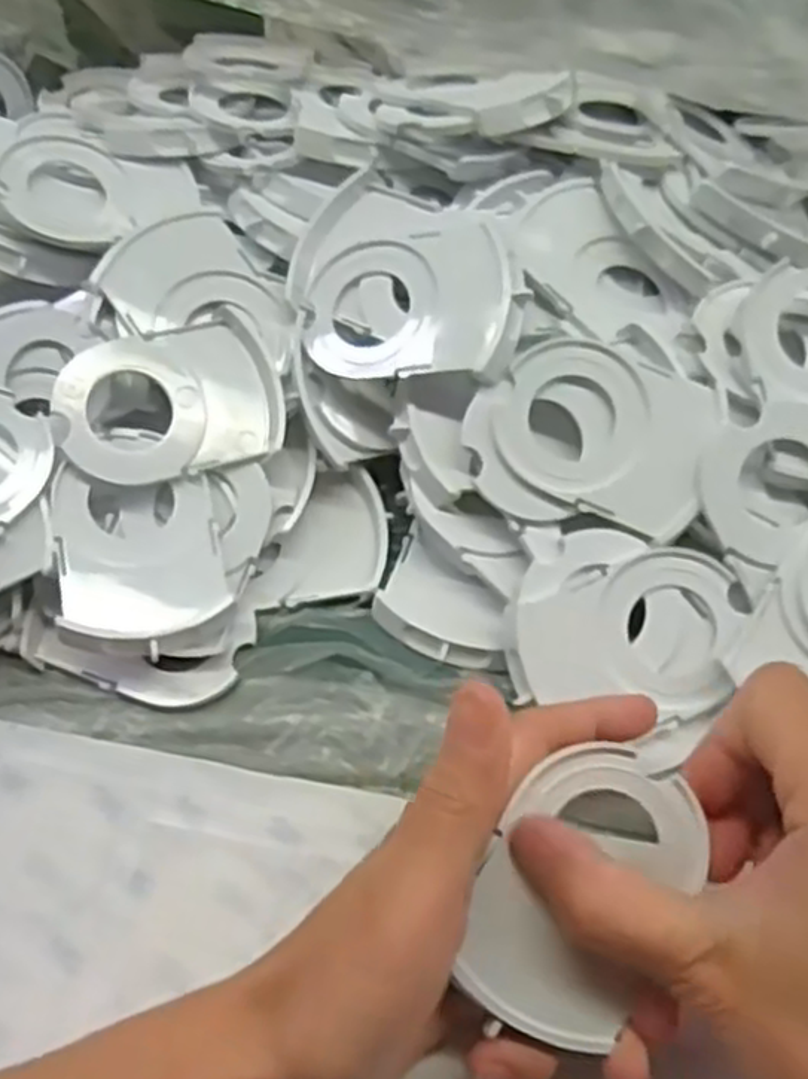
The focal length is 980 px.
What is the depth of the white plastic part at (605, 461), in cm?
33.0
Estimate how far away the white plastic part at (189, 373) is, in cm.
34.9
